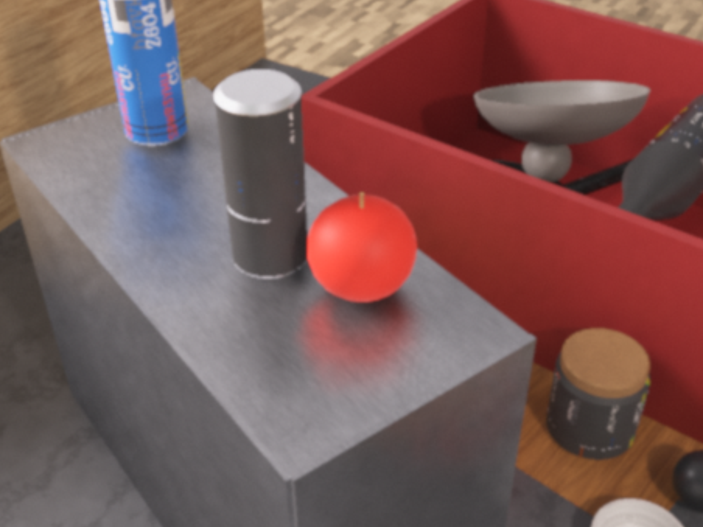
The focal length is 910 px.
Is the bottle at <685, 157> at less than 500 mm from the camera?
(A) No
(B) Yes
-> A
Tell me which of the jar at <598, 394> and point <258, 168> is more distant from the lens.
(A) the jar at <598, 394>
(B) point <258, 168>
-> A
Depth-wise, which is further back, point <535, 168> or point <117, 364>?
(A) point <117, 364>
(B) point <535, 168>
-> B
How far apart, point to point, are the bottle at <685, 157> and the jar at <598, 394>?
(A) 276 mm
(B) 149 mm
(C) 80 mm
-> A
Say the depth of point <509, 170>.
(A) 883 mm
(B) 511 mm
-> A
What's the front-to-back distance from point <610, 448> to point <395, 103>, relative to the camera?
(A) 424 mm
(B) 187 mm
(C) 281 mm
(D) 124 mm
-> C
